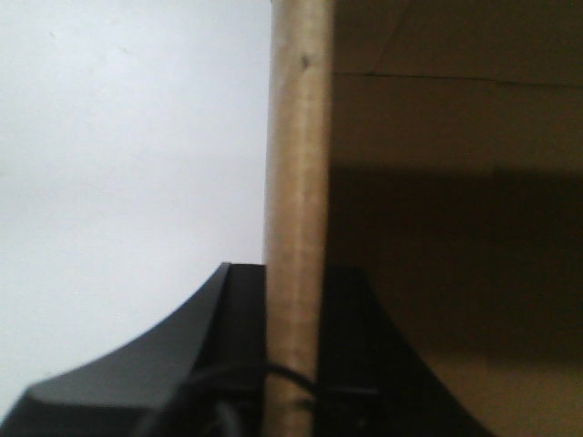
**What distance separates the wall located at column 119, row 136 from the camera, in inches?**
17.6

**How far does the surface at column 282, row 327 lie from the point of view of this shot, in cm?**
8.0

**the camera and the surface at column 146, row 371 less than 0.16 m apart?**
yes

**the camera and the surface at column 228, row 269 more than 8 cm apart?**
yes

